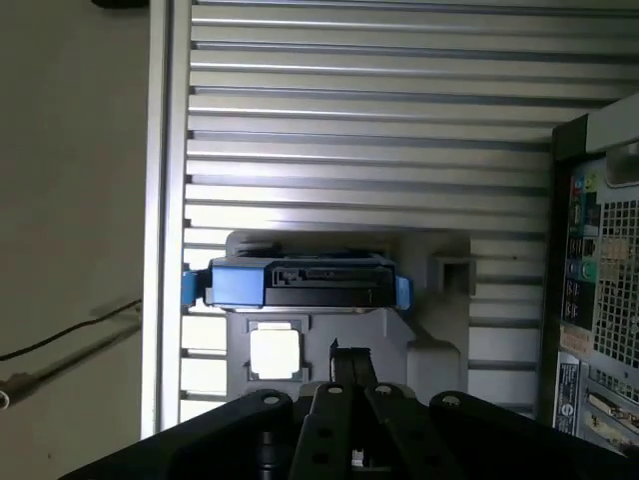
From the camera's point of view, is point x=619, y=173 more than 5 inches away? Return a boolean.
true
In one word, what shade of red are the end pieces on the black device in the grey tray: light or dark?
Blue
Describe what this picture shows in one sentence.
A dark gripper reaches over a ridged metal surface that has a grey tray holding computer parts on it, with part of a computer case at the right.
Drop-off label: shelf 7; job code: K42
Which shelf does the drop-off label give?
Shelf 7
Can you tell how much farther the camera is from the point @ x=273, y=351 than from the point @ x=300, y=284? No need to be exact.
Something like 5 inches.
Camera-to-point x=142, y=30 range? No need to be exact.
Roughly 46 inches.
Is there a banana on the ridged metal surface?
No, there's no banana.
